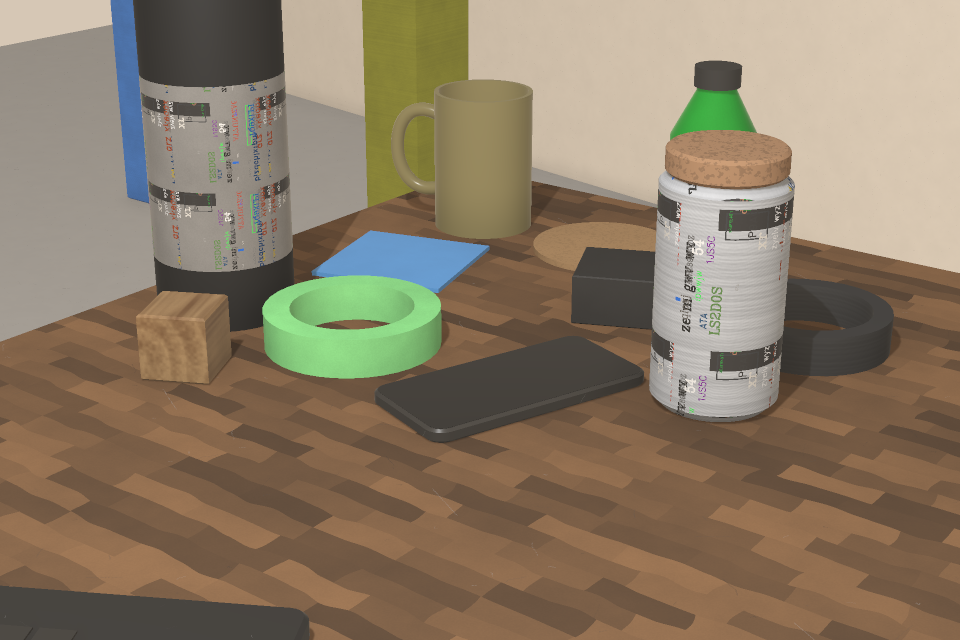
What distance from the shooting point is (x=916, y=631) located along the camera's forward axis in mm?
651

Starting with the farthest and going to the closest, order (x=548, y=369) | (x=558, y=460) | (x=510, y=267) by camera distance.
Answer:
(x=510, y=267), (x=548, y=369), (x=558, y=460)

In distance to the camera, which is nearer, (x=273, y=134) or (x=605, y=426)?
(x=605, y=426)

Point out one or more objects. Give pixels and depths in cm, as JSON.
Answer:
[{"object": "tile", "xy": [404, 259], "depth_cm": 107.7}, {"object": "jar", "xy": [721, 274], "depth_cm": 80.3}]

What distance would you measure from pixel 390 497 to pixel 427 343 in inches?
6.76

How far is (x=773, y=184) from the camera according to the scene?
79.7cm

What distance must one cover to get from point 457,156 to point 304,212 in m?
2.976

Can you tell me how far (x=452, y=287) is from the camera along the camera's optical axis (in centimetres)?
103.4

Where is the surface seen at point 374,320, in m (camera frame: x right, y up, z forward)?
(-0.067, 0.000, 0.978)

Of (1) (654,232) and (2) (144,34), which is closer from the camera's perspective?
(2) (144,34)

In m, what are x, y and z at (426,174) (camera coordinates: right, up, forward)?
(-0.096, 0.261, 2.770)

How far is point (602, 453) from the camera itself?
0.806 metres

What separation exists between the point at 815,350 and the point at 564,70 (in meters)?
3.433

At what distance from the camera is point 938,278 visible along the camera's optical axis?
1051mm

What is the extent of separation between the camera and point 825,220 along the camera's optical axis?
12.193ft

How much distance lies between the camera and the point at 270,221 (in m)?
0.951

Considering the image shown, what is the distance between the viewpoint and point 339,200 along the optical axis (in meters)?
4.146

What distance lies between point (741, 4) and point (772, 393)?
304.6 centimetres
